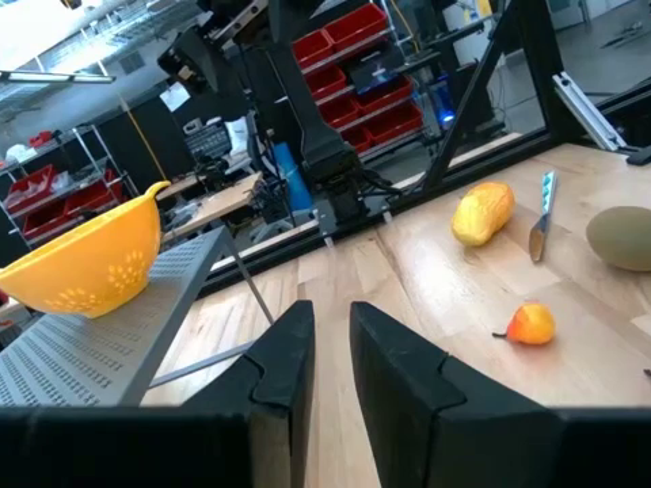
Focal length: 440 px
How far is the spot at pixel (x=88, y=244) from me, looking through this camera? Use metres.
0.321 m, roughly.
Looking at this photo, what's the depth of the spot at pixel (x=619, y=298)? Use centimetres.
The spot at pixel (x=619, y=298) sits about 36.6 cm away.
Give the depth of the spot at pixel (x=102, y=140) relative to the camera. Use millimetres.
Roughly 4577 mm from the viewpoint.
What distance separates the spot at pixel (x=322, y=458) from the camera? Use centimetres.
It's roughly 33.3 cm from the lens.
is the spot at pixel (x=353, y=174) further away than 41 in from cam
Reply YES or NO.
NO.
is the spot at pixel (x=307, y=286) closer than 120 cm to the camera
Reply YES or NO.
YES.
